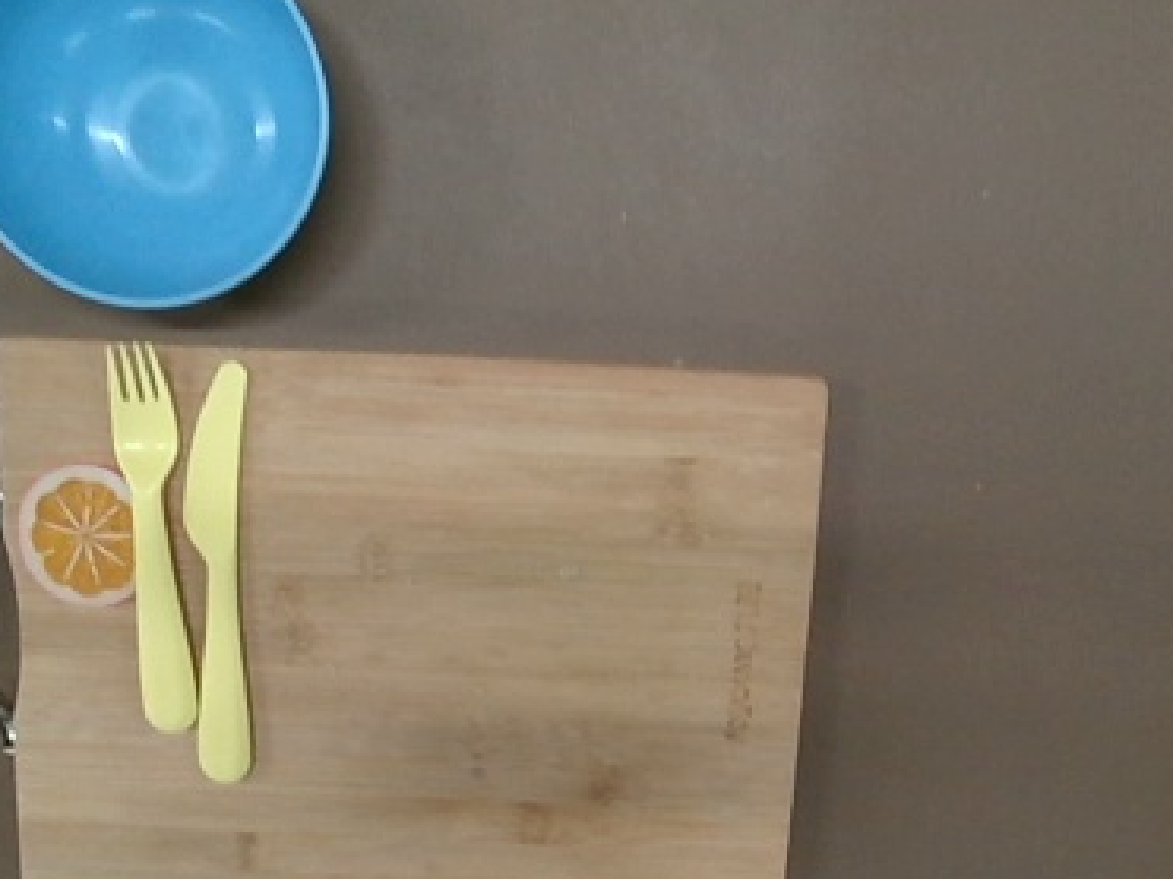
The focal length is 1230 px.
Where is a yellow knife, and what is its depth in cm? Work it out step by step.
Position in the image: (226, 744)
Endpoints: (215, 374), (222, 779)
Apparent size = √((222 − 215)² + (779 − 374)²) = 405 px
True size ≈ 16.8 cm
Distance from the camera = focal length × true size ÷ apparent size = 1230 × 16.8 ÷ 405 = 51.0 cm
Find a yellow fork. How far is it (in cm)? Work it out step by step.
Position in the image: (140, 399)
Endpoints: (135, 347), (177, 727)
Apparent size = √((177 − 135)² + (727 − 347)²) = 382 px
True size ≈ 15.6 cm
Distance from the camera = focal length × true size ÷ apparent size = 1230 × 15.6 ÷ 382 = 50.2 cm
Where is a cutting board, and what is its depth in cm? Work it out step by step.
Position in the image: (529, 573)
Endpoints: (20, 615), (803, 653)
Apparent size = √((803 − 20)² + (653 − 615)²) = 784 px
True size ≈ 32.4 cm
Distance from the camera = focal length × true size ÷ apparent size = 1230 × 32.4 ÷ 784 = 50.8 cm
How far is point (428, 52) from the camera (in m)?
0.474
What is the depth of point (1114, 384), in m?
0.503
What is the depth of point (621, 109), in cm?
47.9
